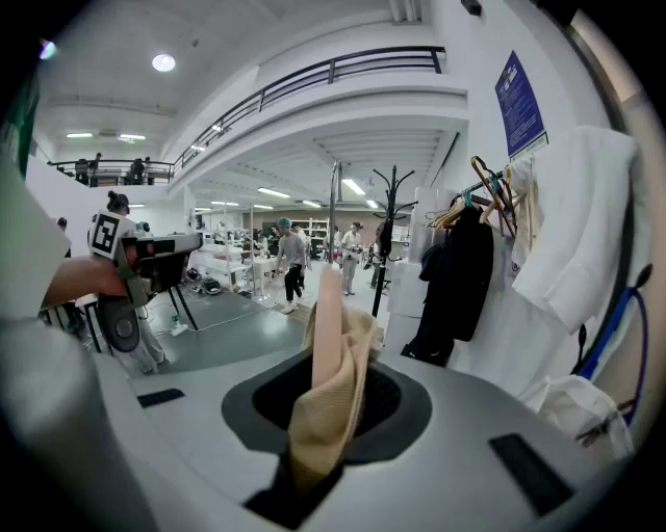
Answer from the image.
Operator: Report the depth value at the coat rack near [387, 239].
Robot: 116 cm or so.
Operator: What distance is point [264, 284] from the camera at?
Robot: Point [264, 284] sits about 374 cm away.
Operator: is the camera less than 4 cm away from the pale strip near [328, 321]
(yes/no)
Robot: no
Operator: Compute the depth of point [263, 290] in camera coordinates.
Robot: The depth is 344 cm.
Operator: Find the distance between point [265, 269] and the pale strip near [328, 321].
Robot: About 356 cm.
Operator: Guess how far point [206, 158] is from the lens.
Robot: Close to 228 cm.
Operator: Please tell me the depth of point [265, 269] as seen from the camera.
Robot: About 332 cm from the camera.
